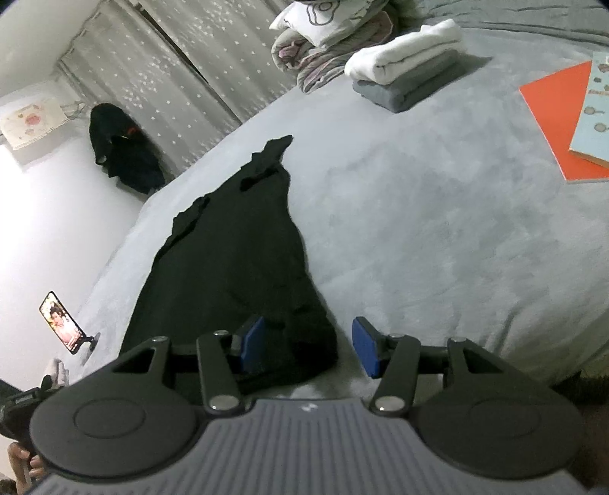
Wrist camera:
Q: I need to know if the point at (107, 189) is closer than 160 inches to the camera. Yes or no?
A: yes
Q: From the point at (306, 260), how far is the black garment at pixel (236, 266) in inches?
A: 3.9 inches
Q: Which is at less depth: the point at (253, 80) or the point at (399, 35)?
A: the point at (399, 35)
